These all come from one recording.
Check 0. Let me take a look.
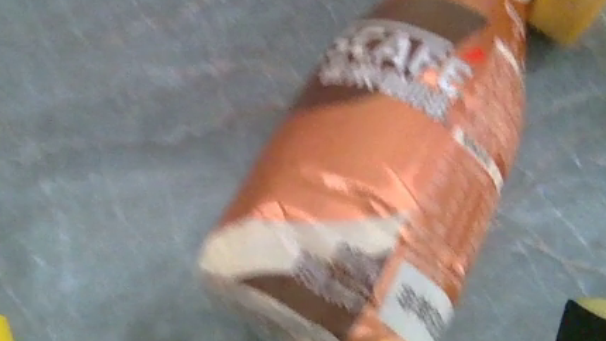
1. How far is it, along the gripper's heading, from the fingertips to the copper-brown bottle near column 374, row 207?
The copper-brown bottle near column 374, row 207 is 1 in ahead.
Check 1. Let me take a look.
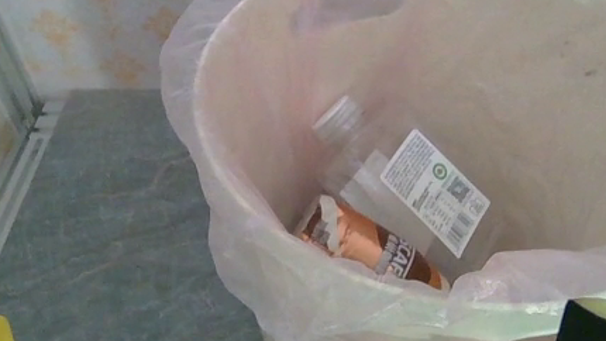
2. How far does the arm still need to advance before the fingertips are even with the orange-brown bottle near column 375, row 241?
About 9 in.
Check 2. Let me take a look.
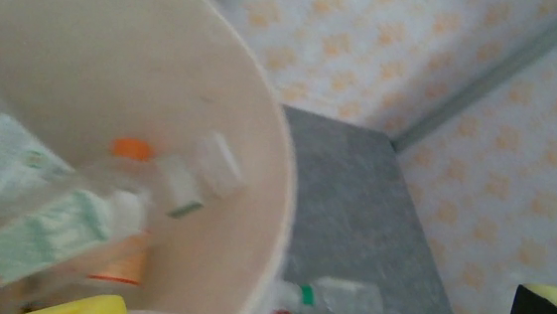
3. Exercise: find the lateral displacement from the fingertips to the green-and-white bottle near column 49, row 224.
Just about 6 in to the left.
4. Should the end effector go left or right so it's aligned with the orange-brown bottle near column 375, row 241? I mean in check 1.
Confirmed: right.
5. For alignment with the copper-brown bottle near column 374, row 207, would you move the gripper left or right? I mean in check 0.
For the copper-brown bottle near column 374, row 207, it's right.
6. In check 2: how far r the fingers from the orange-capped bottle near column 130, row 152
My estimate: 11 in.
